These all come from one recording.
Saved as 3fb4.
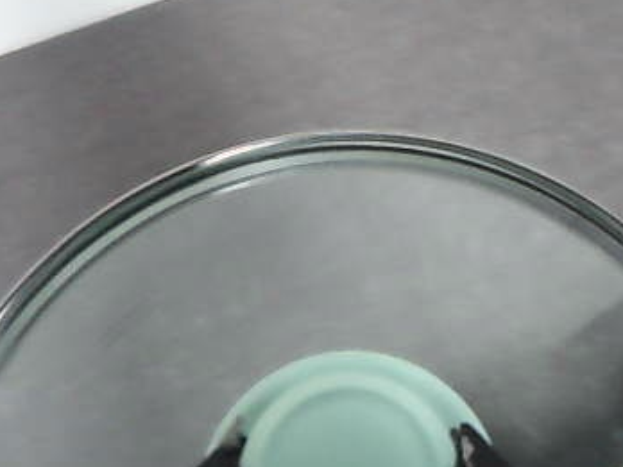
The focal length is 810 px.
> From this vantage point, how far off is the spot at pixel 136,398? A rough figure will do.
Close to 37 centimetres.
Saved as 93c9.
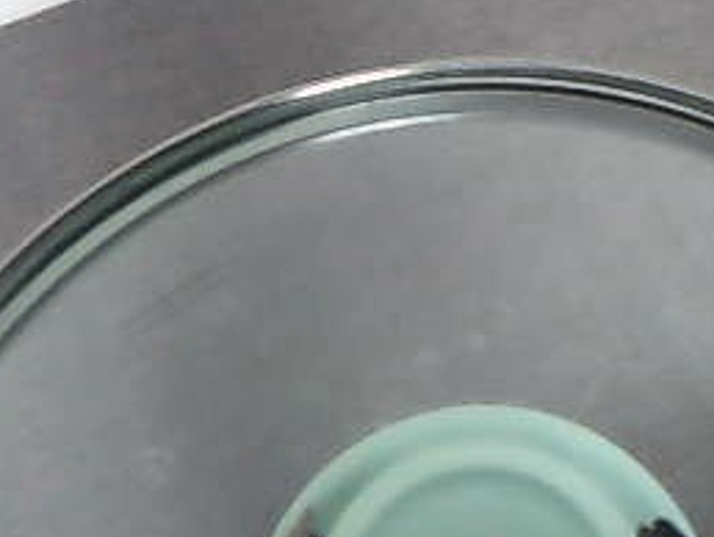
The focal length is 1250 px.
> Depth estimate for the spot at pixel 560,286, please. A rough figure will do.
Its depth is about 41 centimetres.
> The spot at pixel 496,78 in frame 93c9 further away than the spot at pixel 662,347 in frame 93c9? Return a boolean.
False
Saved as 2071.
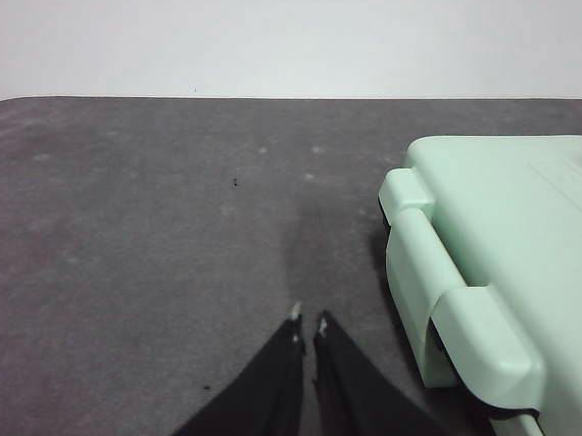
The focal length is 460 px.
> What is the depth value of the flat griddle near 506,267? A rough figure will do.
21 centimetres from the camera.
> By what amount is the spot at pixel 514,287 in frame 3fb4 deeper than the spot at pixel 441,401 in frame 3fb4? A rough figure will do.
The spot at pixel 514,287 in frame 3fb4 sits 30 centimetres further back.
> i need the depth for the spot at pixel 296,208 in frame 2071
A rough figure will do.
It's roughly 42 centimetres from the lens.
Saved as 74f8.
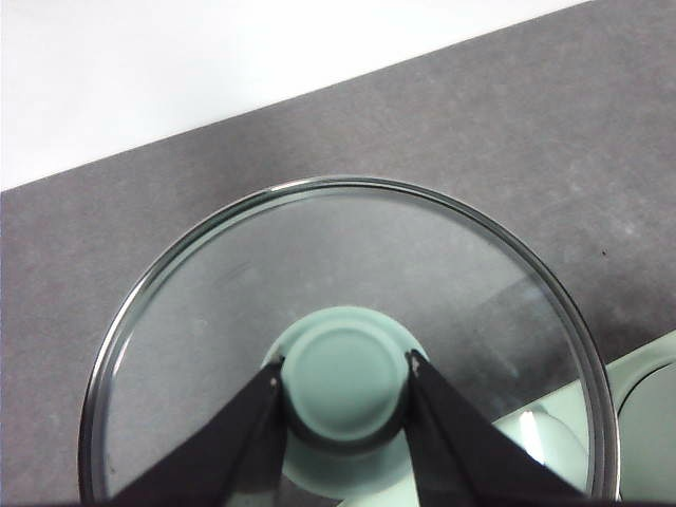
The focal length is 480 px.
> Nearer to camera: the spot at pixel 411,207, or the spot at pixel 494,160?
The spot at pixel 411,207, it seems.
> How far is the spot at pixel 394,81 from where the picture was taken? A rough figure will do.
Looks like 54 centimetres.
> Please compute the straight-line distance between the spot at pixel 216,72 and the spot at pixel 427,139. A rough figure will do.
Just about 22 centimetres.
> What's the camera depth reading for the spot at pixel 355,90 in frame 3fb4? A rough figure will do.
Roughly 49 centimetres.
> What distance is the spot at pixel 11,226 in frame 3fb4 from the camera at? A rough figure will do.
45 centimetres from the camera.
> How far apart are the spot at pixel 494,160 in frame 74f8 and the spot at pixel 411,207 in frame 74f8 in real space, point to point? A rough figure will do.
35 centimetres or so.
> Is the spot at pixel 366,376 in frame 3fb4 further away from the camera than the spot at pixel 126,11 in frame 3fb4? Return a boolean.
False
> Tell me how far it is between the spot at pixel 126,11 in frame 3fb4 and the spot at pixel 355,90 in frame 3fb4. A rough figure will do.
Roughly 15 centimetres.
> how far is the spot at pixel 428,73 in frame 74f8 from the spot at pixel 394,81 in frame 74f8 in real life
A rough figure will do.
Close to 4 centimetres.
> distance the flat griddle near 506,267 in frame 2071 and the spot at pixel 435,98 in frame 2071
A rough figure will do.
I'd say 57 centimetres.
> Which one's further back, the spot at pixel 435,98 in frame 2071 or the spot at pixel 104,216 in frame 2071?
My answer is the spot at pixel 435,98 in frame 2071.
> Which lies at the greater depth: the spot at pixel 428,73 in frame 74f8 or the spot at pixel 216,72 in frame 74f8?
It's the spot at pixel 428,73 in frame 74f8.
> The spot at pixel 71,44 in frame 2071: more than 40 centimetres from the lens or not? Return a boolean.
True
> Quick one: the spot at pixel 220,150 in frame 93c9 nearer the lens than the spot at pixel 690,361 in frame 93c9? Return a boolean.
True
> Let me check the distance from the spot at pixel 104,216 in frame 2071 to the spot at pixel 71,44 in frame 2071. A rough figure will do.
Straight line: 37 centimetres.
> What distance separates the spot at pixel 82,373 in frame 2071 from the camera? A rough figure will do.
It's about 27 centimetres away.
